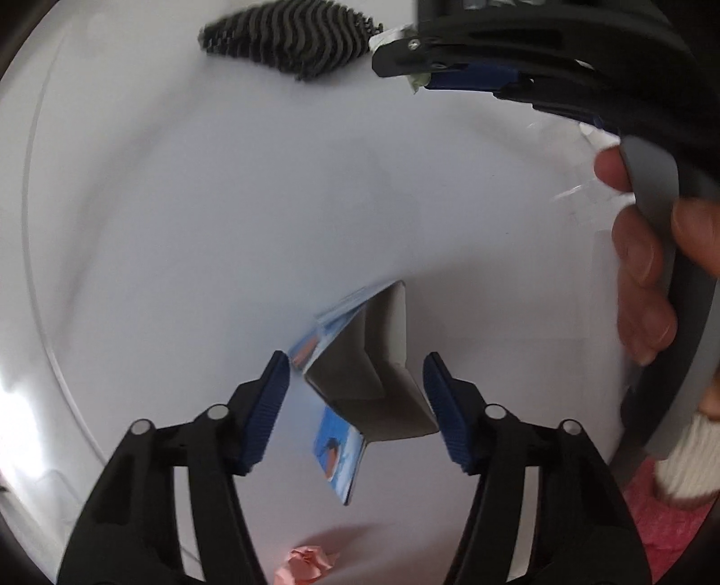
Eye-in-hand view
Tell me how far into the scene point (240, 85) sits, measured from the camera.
Close to 13.4 cm.
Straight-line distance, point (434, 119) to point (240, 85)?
Roughly 14.3 cm in a straight line.
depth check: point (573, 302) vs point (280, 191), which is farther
I think point (573, 302).
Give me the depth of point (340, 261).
I'd say 14.1 cm.
